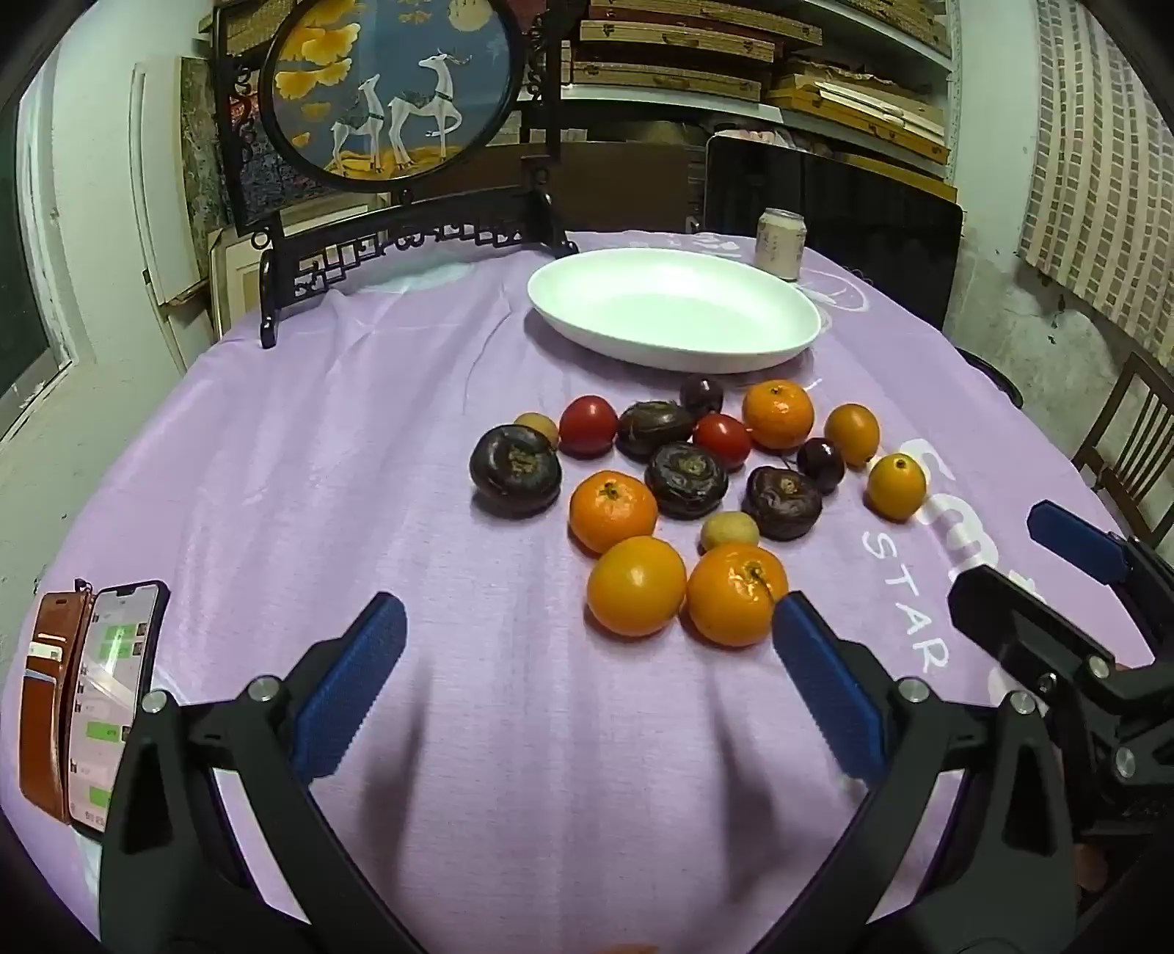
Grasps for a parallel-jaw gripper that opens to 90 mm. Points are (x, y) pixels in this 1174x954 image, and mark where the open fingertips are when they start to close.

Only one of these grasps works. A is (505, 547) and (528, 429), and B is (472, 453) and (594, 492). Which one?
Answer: B

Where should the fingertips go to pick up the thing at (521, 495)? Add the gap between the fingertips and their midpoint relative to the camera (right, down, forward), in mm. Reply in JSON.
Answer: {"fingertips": [[453, 489], [583, 475]], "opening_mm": 66, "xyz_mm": [-34, 9, 221]}

